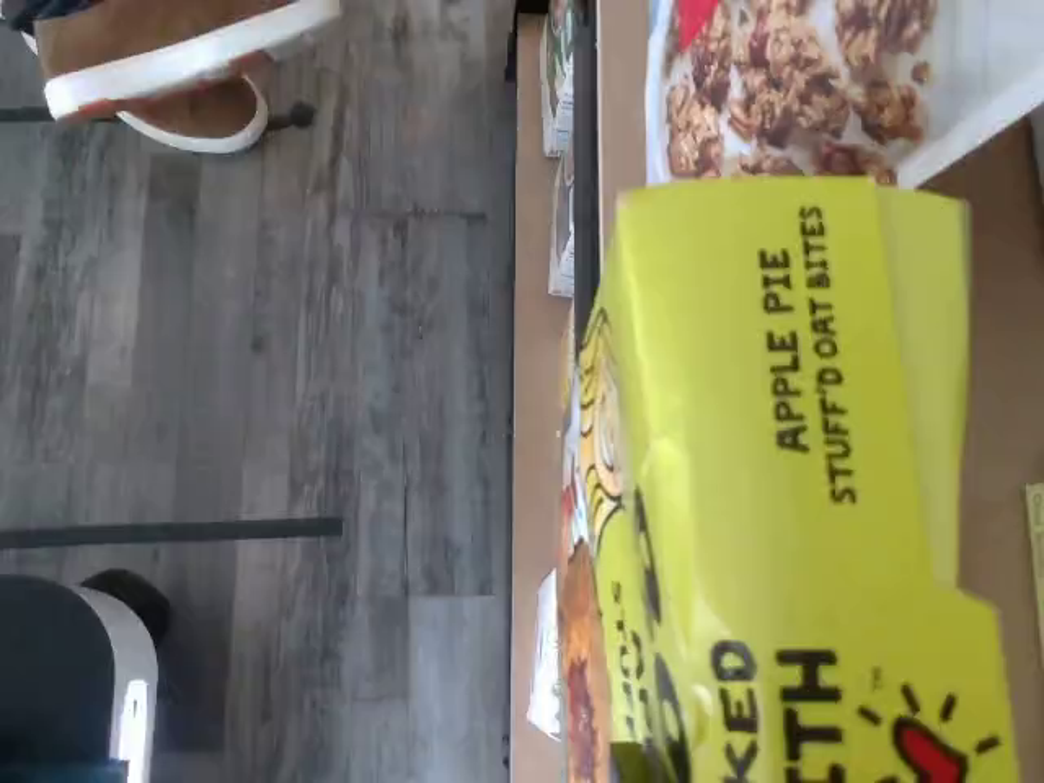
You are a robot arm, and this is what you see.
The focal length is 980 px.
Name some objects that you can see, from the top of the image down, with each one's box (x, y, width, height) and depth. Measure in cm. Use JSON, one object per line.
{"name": "granola bag", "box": [646, 0, 398, 188], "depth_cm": 21.3}
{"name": "brown shoe", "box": [36, 0, 303, 117], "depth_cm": 98.6}
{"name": "granola bag", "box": [540, 0, 34, 157], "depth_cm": 94.7}
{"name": "granola bag", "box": [548, 144, 26, 153], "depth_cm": 93.5}

